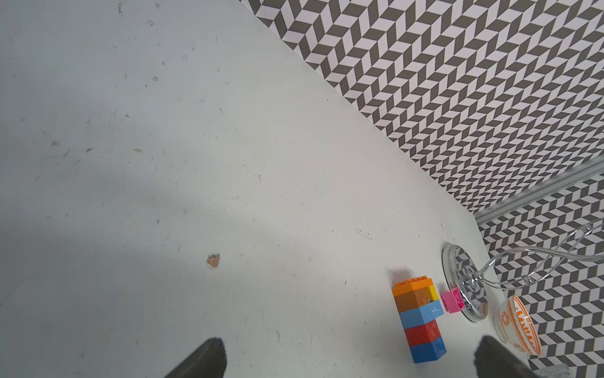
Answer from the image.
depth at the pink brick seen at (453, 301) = 39.9 centimeters
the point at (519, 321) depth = 45.8 centimeters
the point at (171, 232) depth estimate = 20.4 centimeters
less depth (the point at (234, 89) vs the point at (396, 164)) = The point at (234, 89)
